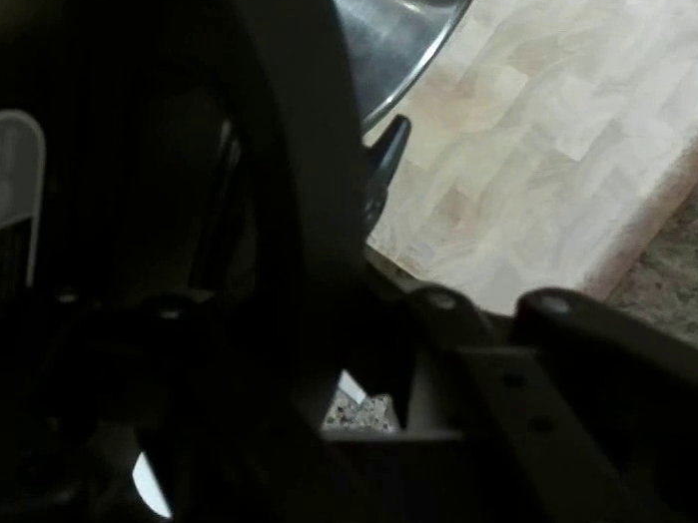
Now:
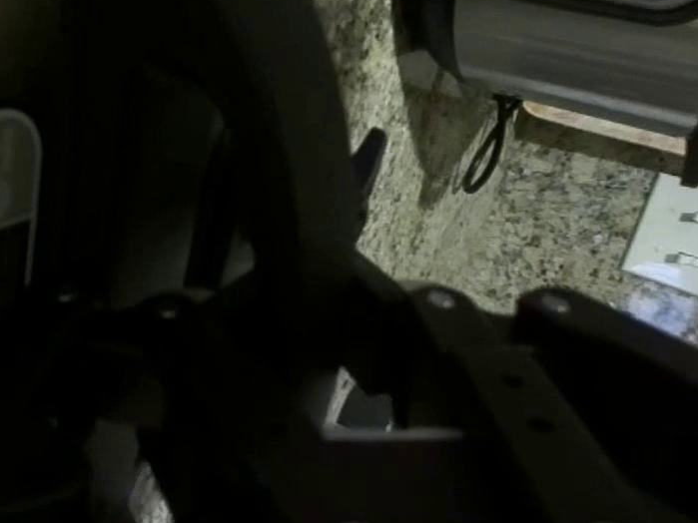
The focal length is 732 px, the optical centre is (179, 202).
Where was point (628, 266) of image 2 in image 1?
hidden
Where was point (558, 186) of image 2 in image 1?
hidden
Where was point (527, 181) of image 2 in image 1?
hidden
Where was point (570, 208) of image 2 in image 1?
hidden
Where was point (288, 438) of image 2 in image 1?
on the gripper
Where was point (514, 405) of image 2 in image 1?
on the gripper
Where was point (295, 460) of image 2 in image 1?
on the gripper
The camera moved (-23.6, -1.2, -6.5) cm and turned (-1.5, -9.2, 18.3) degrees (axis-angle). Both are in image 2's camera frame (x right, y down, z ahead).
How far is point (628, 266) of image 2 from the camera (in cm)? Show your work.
In image 1: hidden, so can't triangulate
Depth by eye ≈ 81.8 cm
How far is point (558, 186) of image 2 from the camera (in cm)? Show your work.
In image 1: hidden, so can't triangulate
Depth by eye ≈ 84.8 cm
